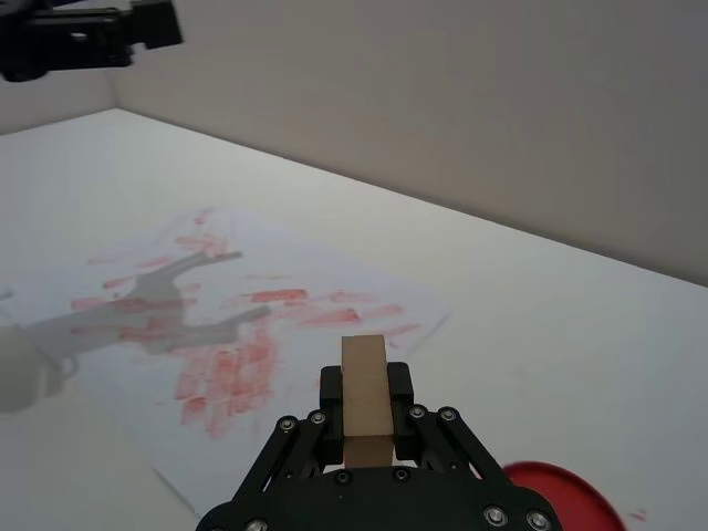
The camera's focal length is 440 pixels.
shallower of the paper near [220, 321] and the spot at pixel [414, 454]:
spot at pixel [414, 454]
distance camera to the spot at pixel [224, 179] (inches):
19.6
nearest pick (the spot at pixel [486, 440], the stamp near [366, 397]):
stamp near [366, 397]
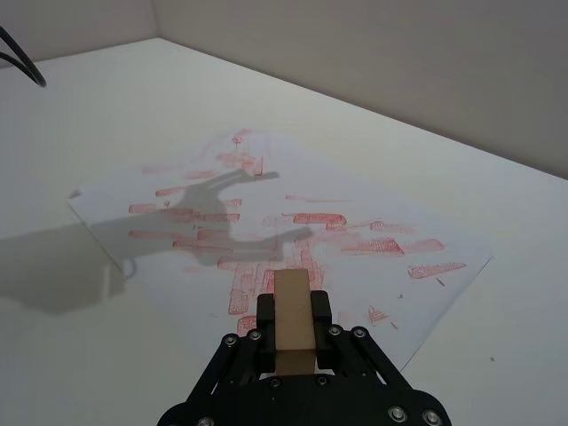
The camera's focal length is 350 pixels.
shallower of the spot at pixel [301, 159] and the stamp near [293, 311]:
stamp near [293, 311]
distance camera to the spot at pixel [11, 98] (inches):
18.4
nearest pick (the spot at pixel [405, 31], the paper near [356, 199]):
paper near [356, 199]
